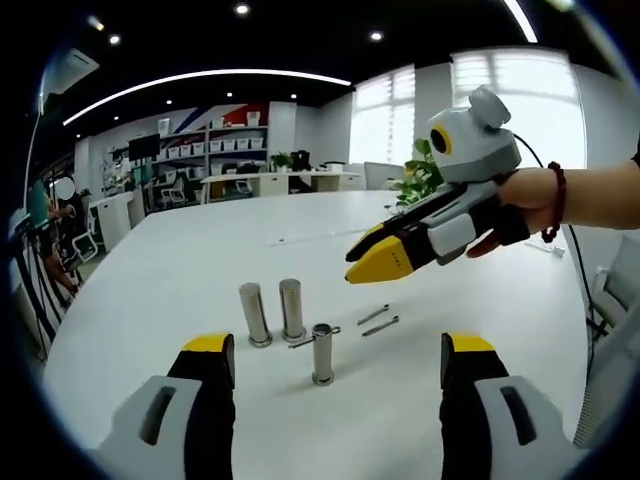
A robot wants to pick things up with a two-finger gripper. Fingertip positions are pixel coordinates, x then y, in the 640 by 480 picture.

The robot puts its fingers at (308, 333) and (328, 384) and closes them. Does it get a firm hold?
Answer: Yes

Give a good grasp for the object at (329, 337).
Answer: [[307, 333], [341, 382]]

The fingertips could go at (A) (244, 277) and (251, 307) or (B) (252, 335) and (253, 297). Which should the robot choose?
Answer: B

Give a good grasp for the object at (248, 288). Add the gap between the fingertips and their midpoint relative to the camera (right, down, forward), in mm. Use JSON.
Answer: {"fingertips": [[236, 313], [273, 313]], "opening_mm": 36, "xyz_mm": [-73, 66, 182]}

